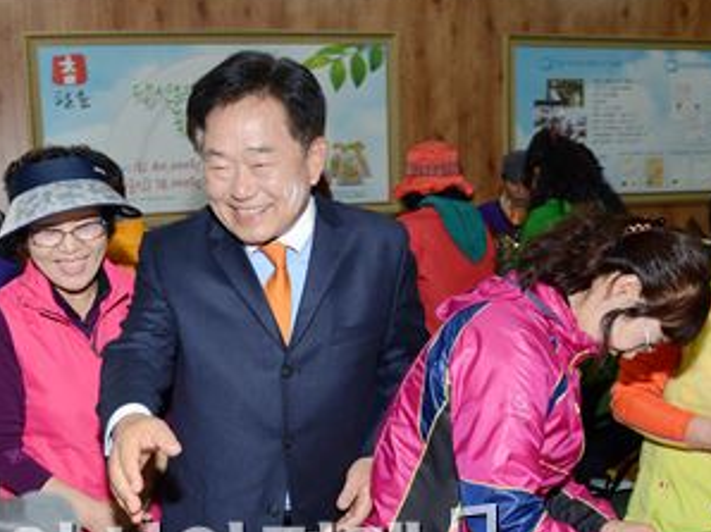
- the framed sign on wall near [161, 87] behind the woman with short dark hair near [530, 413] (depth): 2.21 m
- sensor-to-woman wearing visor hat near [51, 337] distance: 2.08 m
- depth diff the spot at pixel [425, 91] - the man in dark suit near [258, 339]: 2.39 m
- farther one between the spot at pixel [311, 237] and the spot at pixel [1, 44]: the spot at pixel [1, 44]
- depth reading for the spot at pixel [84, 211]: 2.07 m
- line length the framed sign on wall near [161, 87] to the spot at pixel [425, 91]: 1.03 m
